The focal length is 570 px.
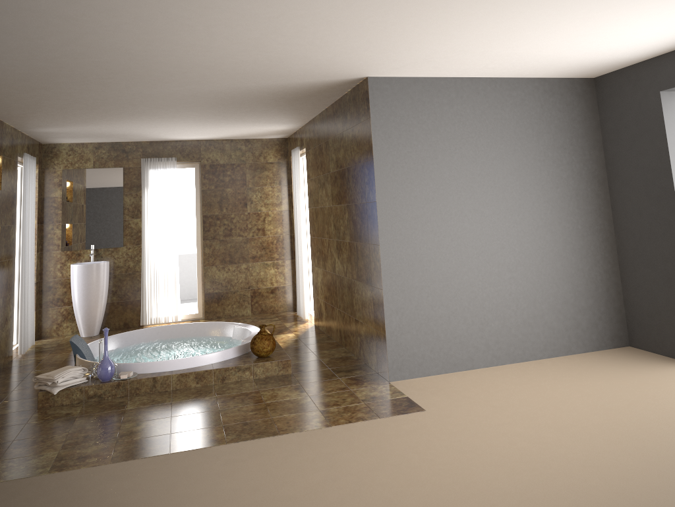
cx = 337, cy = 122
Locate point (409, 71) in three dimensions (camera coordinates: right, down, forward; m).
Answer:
(0.61, -0.43, 4.84)

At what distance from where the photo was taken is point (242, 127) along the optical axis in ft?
23.9

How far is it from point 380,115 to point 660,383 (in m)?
2.88

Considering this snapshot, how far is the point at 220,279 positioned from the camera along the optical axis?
7.97m

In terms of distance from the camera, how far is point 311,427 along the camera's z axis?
3686 millimetres

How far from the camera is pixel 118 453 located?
136 inches

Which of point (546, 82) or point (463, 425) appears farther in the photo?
point (546, 82)

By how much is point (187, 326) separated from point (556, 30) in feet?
16.6

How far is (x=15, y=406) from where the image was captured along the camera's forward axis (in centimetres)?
449

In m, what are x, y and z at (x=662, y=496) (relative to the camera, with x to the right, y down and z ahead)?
(1.48, 1.70, 2.59)

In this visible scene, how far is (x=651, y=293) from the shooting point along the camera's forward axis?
16.2ft

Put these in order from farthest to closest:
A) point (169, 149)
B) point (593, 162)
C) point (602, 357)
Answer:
point (169, 149) > point (593, 162) > point (602, 357)

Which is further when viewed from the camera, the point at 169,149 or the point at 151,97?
the point at 169,149

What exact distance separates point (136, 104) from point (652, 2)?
14.4ft

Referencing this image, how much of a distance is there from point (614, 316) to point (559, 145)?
1618mm

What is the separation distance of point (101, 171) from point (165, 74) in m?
3.99

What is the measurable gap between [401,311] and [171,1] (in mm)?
3088

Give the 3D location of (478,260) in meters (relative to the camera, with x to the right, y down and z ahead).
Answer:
(1.22, 1.19, 4.92)

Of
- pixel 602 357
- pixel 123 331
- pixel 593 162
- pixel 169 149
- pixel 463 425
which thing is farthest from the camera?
pixel 169 149

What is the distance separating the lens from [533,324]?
4959 mm

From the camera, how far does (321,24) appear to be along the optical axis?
11.4ft

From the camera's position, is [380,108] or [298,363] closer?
[380,108]

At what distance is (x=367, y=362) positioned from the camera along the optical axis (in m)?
5.06
